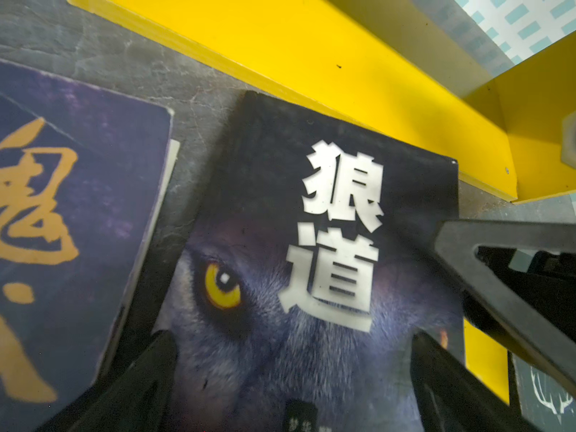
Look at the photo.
What's the depth to the point at (423, 65) (inches)?
About 10.6in.
distance camera the point at (211, 71)
I need it in inches.
About 6.0in.
How far into the scene is the point at (403, 124), counting from the camera (inches)?
About 8.9in.
Is the camera more than 13in away from the point at (386, 181)?
No.
In this picture, how far from the camera is the point at (54, 61) (inches)?
About 4.5in.
